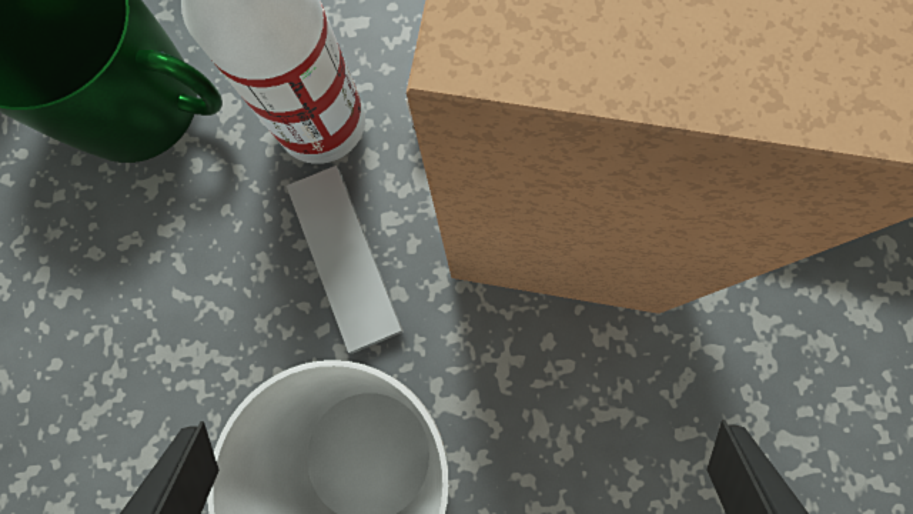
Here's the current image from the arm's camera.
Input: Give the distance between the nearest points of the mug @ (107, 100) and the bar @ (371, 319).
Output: 55 mm
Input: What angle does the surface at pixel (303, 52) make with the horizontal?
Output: 90 deg
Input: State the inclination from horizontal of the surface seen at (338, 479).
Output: 0 deg
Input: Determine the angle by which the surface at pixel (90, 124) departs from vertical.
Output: 2 deg
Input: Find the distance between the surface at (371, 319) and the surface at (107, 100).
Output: 170 mm
